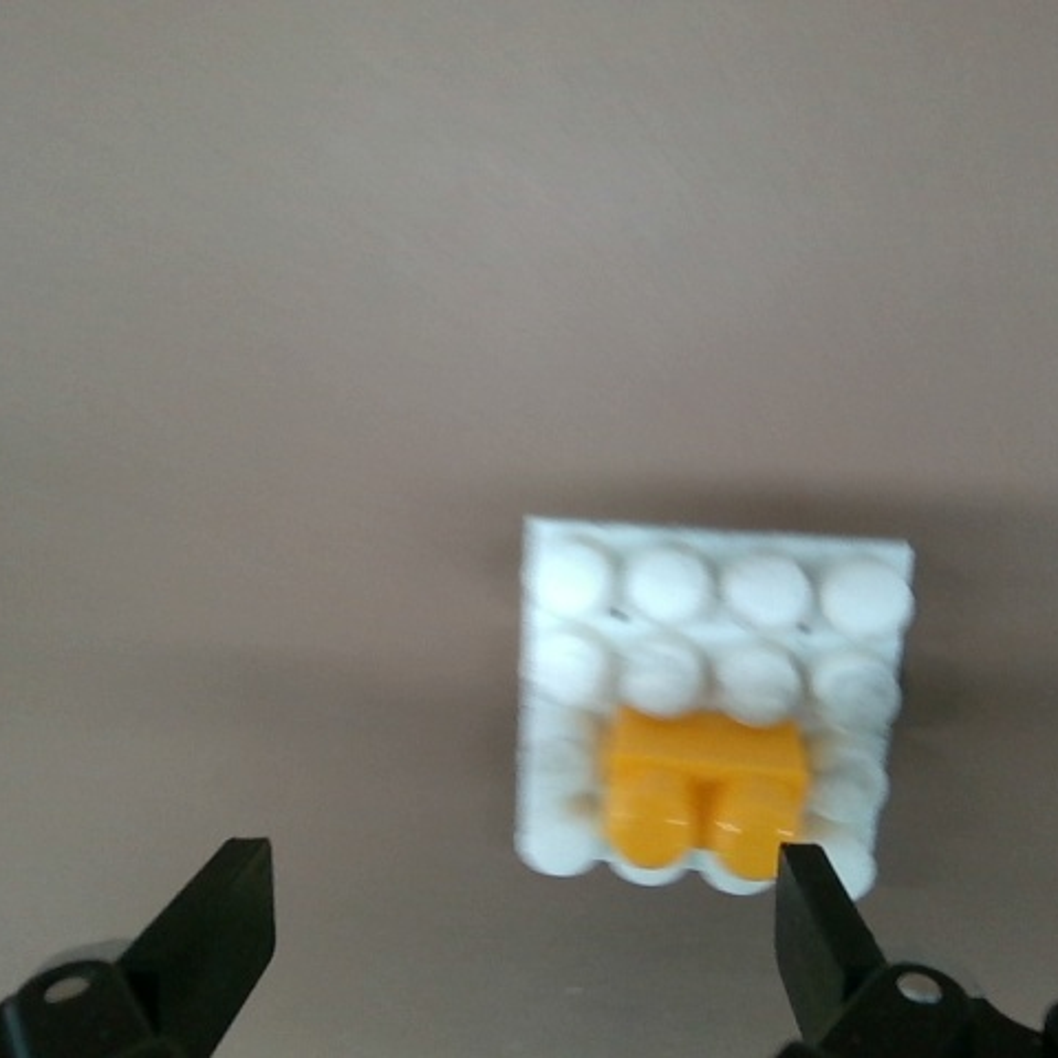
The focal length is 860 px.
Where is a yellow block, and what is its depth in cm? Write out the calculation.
Position in the image: (704, 781)
Edge pixels: (608, 782), (800, 803)
Apparent size = √((800 − 608)² + (803 − 782)²) = 193 px
Real size ≈ 5.9 cm
Depth = focal length × real size / apparent size = 860 × 5.9 / 193 = 26.3 cm
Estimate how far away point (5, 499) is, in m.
0.322
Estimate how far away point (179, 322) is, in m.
0.298
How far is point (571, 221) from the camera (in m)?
0.275
